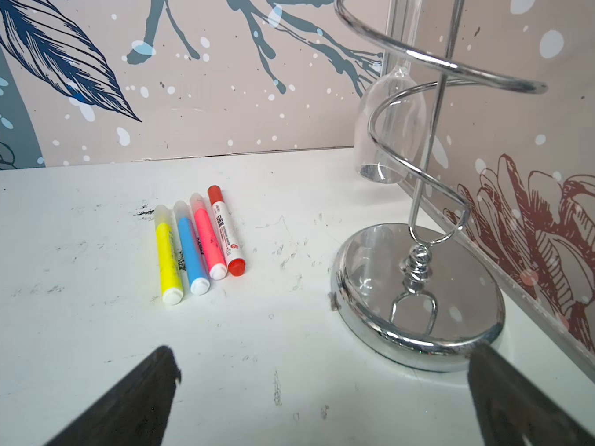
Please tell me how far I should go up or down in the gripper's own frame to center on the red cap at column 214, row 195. It's 0.08m down.
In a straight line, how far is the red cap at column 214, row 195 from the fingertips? My estimate: 0.30m.
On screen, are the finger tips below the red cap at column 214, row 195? Yes.
